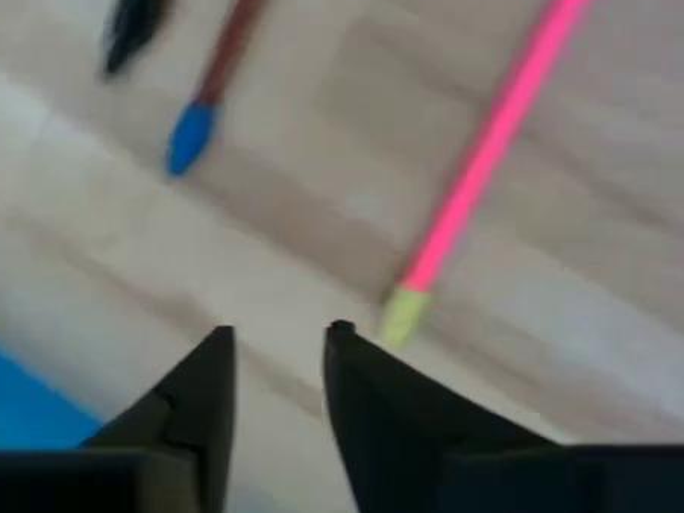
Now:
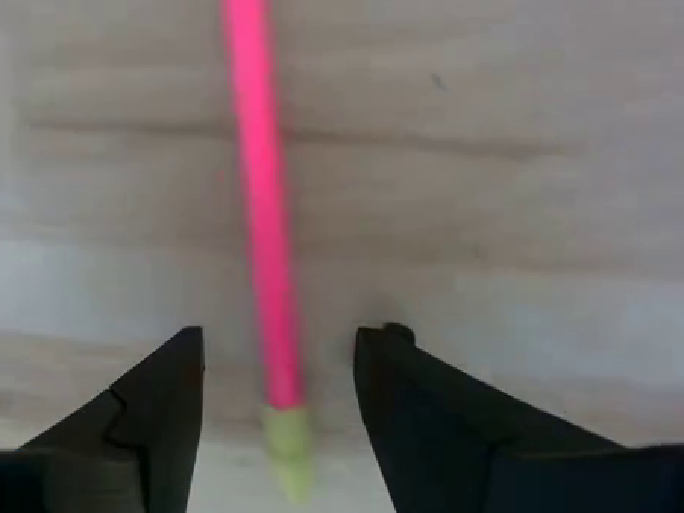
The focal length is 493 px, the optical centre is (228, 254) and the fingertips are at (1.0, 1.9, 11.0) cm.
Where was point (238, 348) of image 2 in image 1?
[398, 238]
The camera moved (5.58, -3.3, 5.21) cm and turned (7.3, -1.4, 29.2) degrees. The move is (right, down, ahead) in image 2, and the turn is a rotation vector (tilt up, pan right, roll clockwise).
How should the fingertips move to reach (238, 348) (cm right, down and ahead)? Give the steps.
In image 1: (398, 238)
Lens distortion: small
Corrected for the turn = (398, 238) rotated by (-7.3, 1.4, -29.2) degrees = (396, 214)
Disparity in x = 396 - 238 = 158 px
Pixels from centre = 396 - 228 = 168 px
Depth = (focal length * move right - pixels from centre * move ahead) / disparity = (493 * 5.58 - 168 * 5.21) / 158 = (2750.94 - 875.28) / 158 = 1875.66 / 158 = 11.9 cm
Right of the camera = (x - centre x) * depth / focal length = (238 - 228) * 11.9 / 493 = 0.2 cm
Down from the camera = (y - centre y) * depth / focal length = (348 - 254) * 11.9 / 493 = 2.3 cm
Offset = (right, down, depth) - fingertips = (0.2, 2.3, 11.9) - (1.0, 1.9, 11.0) = (-0.8, 0.4, 0.9) cm
Would closing now pinch that exact spot? maybe
